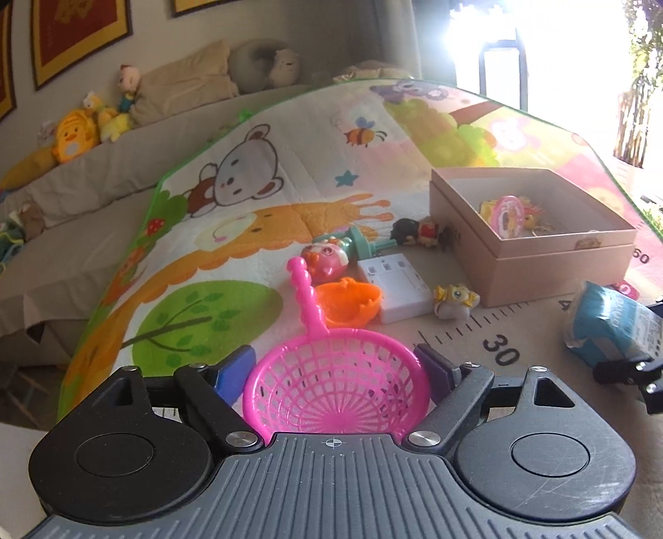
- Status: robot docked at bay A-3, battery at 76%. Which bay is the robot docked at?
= Bay A-3
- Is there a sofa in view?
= Yes, in the background
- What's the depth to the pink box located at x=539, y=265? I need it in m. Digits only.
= 0.223
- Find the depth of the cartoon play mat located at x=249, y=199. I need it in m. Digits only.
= 0.611
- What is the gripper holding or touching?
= A pink plastic scoop with a mesh-like basket is between its fingers.
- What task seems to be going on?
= Tidying up toys
